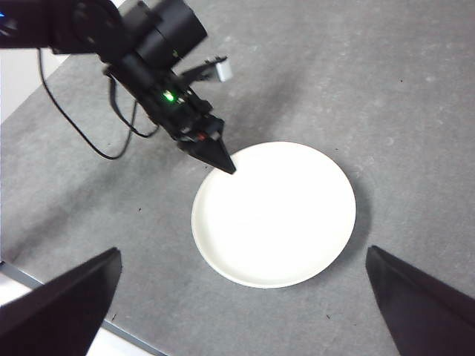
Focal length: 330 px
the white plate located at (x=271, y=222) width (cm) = 20.3
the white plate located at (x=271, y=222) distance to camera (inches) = 17.3
